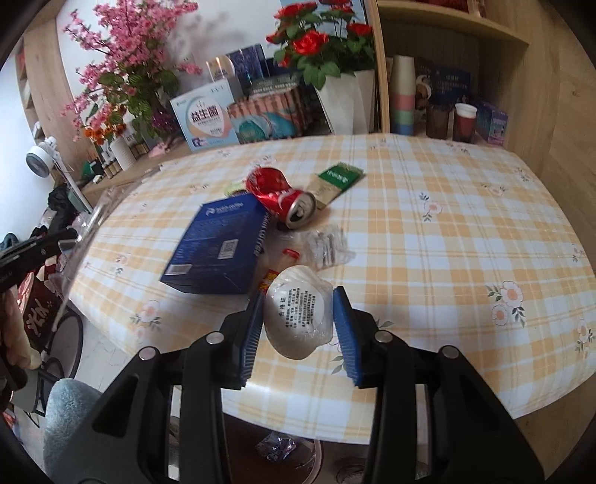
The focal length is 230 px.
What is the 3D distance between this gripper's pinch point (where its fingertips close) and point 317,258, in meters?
0.155

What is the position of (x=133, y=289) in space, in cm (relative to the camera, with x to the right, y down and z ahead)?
(-27.5, 8.5, 30.4)

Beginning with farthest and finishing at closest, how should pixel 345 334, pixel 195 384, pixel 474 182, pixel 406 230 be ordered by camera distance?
pixel 474 182 → pixel 406 230 → pixel 345 334 → pixel 195 384

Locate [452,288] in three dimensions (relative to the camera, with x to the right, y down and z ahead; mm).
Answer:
(175, 57, 214)

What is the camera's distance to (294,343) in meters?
0.107

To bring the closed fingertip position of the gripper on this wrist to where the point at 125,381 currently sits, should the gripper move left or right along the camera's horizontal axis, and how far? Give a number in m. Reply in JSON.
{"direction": "left", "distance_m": 0.056}

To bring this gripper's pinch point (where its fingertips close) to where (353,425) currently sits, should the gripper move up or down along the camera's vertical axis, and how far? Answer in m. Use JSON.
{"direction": "down", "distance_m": 0.130}

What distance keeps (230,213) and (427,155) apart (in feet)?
1.357

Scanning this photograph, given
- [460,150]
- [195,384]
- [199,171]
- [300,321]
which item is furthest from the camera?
[199,171]

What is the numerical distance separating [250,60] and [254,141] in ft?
1.055

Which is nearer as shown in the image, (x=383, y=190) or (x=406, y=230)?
(x=406, y=230)

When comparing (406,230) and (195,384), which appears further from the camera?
(406,230)

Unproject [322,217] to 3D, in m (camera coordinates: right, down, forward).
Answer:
(0.034, -0.032, 0.336)

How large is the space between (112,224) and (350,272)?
627mm

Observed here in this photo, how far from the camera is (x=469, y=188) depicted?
322 millimetres

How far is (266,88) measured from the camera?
636mm

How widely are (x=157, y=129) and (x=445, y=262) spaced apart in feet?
4.084

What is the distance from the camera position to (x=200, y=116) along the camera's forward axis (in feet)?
2.228

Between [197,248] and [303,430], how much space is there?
243mm

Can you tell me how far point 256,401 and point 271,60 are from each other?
0.922m

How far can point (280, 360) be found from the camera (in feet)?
0.666

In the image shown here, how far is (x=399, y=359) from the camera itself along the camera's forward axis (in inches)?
2.49

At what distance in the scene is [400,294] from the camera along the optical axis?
8.96 inches

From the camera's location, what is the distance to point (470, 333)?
17.3 cm

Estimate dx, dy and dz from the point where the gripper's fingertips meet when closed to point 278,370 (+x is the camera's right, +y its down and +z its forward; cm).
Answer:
(-2.1, 9.1, 6.7)

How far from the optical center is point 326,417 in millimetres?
159

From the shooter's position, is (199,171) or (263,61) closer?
(199,171)
